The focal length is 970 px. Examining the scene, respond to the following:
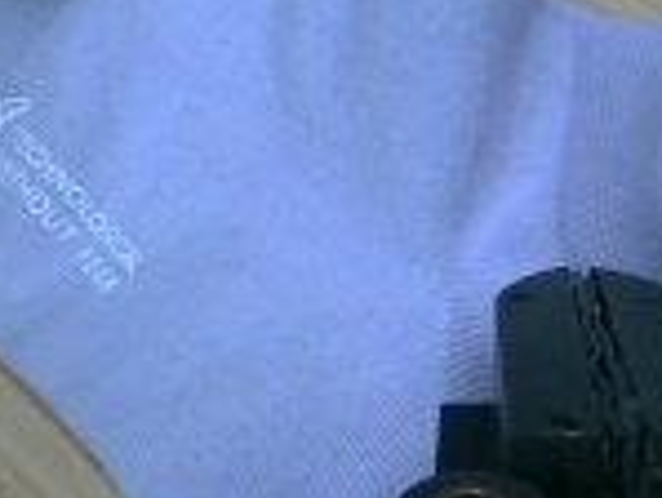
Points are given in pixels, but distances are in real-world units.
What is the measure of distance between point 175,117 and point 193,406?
0.148 feet

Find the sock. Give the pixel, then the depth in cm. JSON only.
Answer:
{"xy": [268, 175], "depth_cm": 11.8}

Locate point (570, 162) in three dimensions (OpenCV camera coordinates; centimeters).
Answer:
(2.6, -0.9, 10.2)

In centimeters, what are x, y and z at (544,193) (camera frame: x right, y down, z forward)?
(2.3, -0.6, 10.2)

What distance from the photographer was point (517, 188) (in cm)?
10.4

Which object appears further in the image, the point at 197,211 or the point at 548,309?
the point at 197,211

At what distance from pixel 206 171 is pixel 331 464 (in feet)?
0.15

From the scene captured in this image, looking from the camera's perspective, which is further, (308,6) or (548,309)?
(308,6)

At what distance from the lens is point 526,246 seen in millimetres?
99

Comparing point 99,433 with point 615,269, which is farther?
point 99,433

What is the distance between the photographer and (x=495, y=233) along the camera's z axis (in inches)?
3.99

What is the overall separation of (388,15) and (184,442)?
65mm

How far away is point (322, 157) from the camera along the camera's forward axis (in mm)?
116

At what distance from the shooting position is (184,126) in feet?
0.42

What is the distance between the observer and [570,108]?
0.11m

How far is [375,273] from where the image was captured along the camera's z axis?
0.10 m

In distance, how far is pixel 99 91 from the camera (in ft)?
0.46

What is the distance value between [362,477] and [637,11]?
8.3 centimetres
